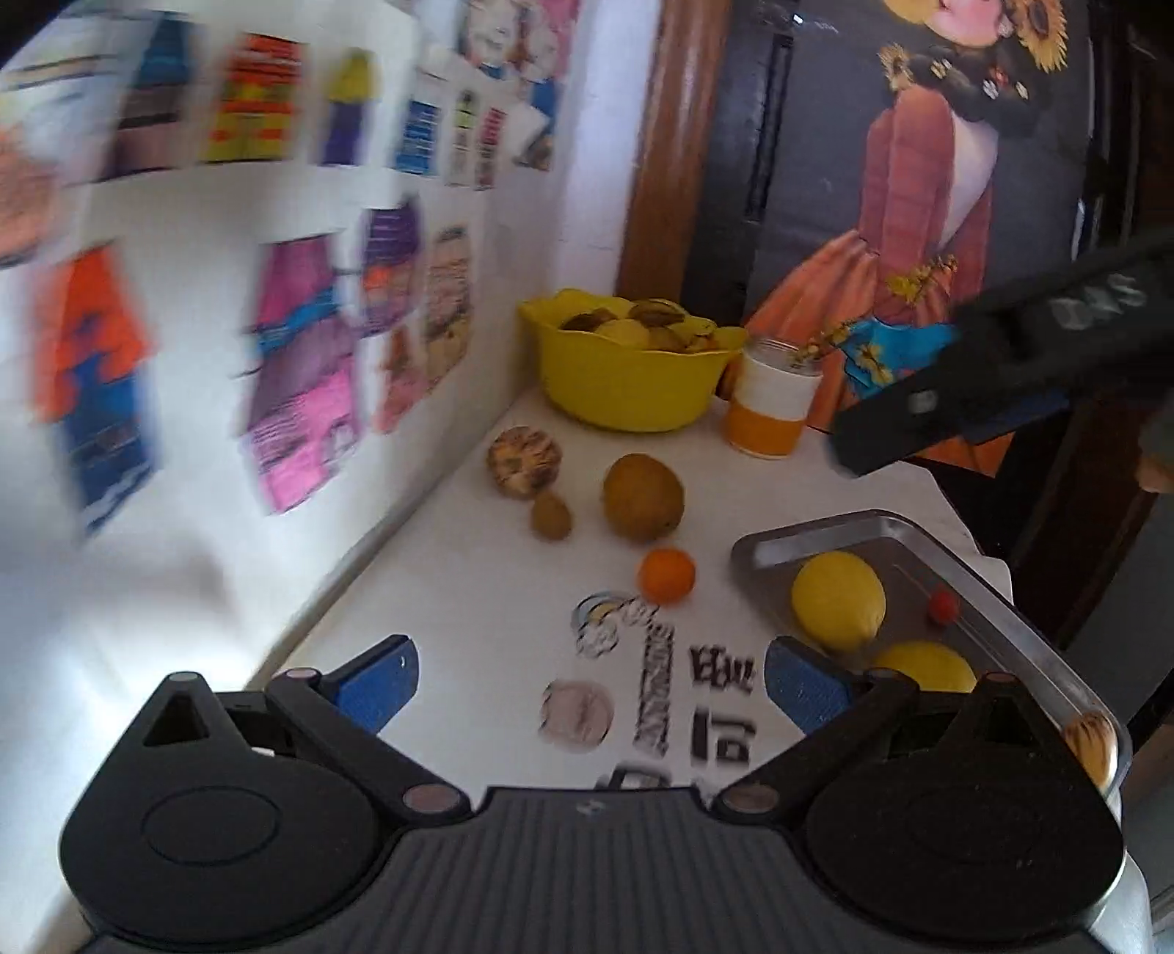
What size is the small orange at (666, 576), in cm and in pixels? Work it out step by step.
Real span ≈ 3.3 cm
Edge pixels: (637, 576), (695, 576)
Span in the image = 695 - 637 = 58 px
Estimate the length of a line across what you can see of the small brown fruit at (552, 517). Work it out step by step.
Real span ≈ 3.2 cm
Edge pixels: (552, 491), (552, 540)
Span in the image = 540 - 491 = 49 px
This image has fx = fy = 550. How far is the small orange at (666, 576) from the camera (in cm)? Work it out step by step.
Depth = focal length · real span / span in the image = 550 · 3.3 / 58 = 31.3 cm
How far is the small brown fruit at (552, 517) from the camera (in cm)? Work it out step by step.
Depth = focal length · real span / span in the image = 550 · 3.2 / 49 = 35.9 cm
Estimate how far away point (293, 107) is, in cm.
13.1
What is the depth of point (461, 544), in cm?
32.9
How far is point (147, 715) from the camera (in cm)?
6.6
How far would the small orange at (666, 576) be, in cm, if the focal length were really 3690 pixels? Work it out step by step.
Depth = focal length · real span / span in the image = 3690 · 3.3 / 58 = 209.9 cm
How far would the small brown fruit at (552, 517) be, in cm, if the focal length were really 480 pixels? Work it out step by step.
Depth = focal length · real span / span in the image = 480 · 3.2 / 49 = 31.3 cm
